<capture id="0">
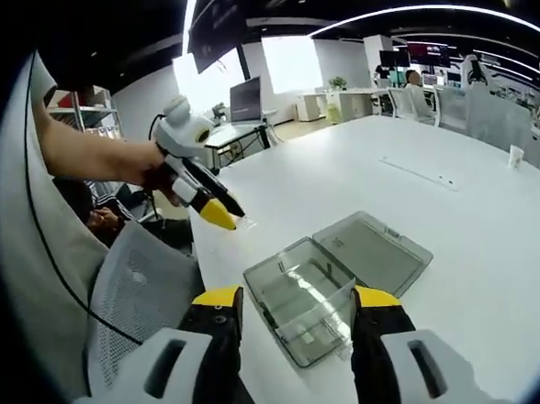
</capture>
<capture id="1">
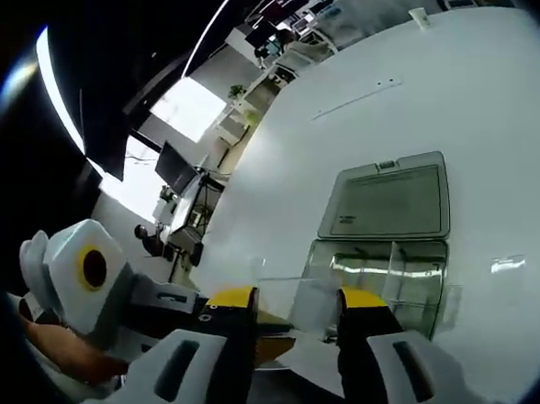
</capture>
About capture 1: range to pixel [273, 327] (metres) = 0.1
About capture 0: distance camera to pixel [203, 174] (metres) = 0.3
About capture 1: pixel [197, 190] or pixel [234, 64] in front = pixel [197, 190]
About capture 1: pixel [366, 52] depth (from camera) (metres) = 0.5
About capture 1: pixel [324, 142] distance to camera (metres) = 0.4
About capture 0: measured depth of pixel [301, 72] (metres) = 4.0
